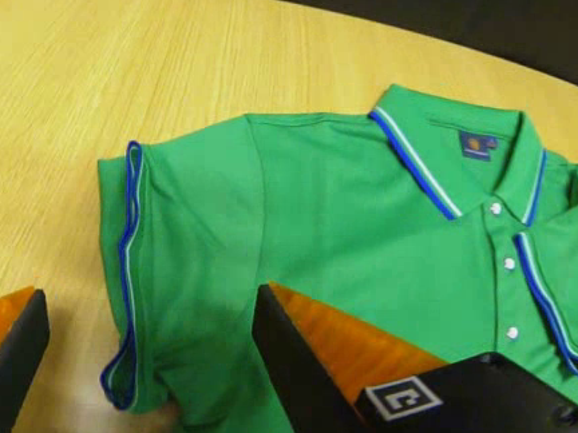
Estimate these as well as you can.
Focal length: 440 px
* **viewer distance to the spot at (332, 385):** 102 mm
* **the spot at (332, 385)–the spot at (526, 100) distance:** 403 mm
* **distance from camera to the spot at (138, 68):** 264 mm
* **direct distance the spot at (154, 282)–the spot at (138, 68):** 174 mm
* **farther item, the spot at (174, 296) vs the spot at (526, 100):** the spot at (526, 100)
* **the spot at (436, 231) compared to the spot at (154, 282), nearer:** the spot at (154, 282)
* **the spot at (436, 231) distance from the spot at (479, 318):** 68 mm
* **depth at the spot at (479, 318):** 234 mm
